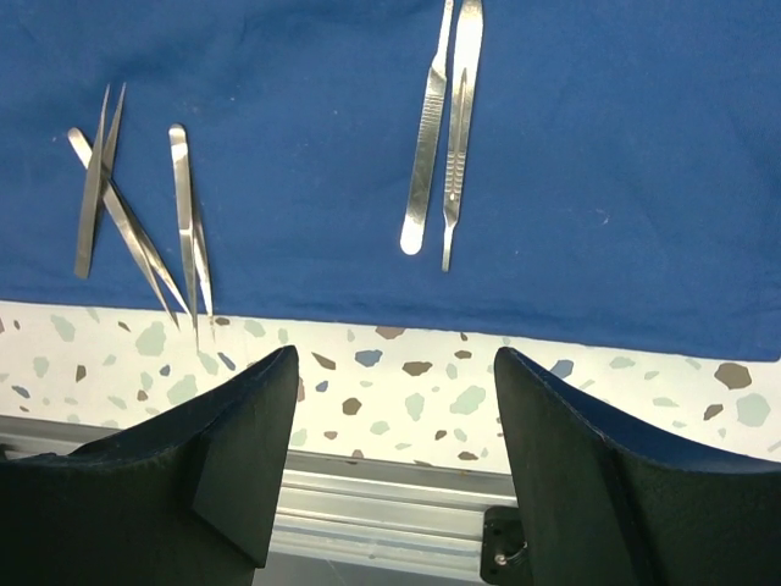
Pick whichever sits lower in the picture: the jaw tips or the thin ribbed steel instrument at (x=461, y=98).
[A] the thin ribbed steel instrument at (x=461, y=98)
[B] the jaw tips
[B] the jaw tips
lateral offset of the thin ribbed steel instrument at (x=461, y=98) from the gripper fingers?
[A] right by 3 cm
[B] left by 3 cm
[A] right by 3 cm
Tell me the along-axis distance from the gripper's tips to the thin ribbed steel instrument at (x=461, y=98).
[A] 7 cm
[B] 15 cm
[B] 15 cm
